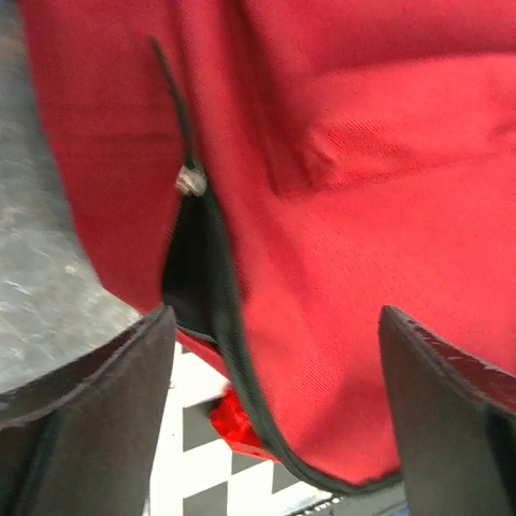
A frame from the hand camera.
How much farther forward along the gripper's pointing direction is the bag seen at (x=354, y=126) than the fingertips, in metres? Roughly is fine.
0.07 m
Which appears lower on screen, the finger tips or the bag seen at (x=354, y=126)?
the finger tips
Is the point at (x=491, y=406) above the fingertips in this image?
no
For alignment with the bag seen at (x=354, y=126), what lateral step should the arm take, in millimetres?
right by 29 mm
